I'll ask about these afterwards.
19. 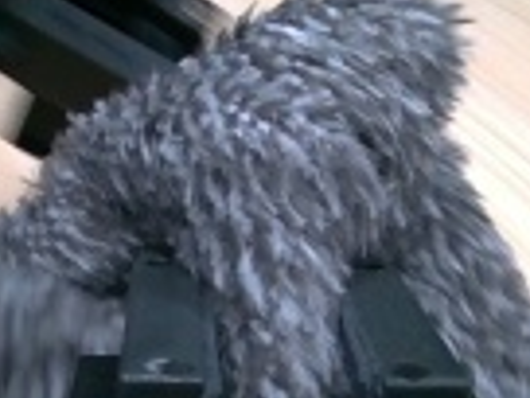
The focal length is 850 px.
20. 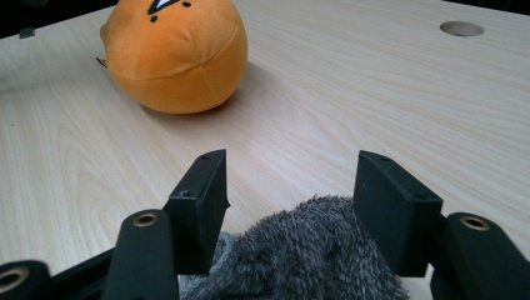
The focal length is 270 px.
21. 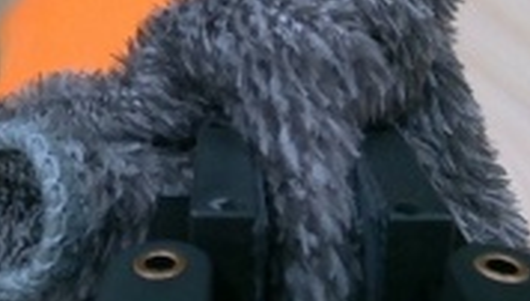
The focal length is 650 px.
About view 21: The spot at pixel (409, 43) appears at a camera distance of 9cm.
